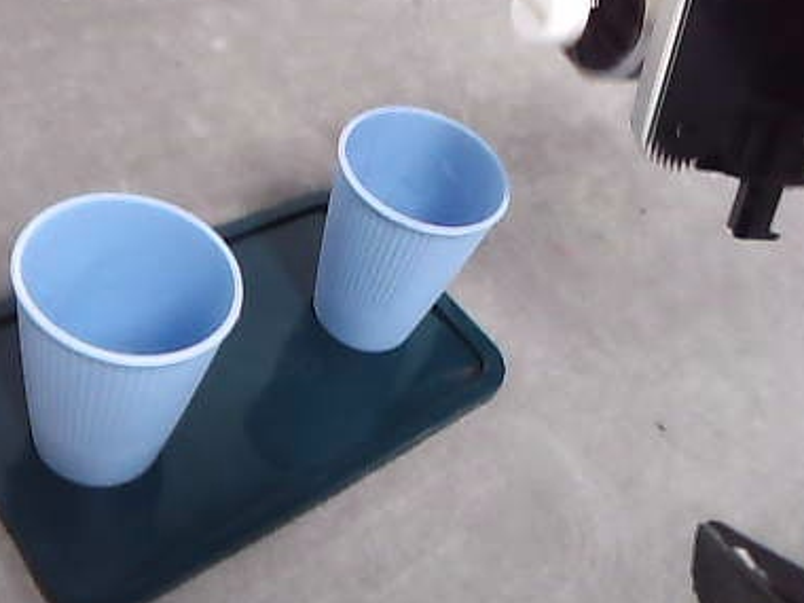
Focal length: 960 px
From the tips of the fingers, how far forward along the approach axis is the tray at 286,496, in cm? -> 27.9 centimetres
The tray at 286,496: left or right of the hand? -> left
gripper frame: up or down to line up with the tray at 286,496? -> down
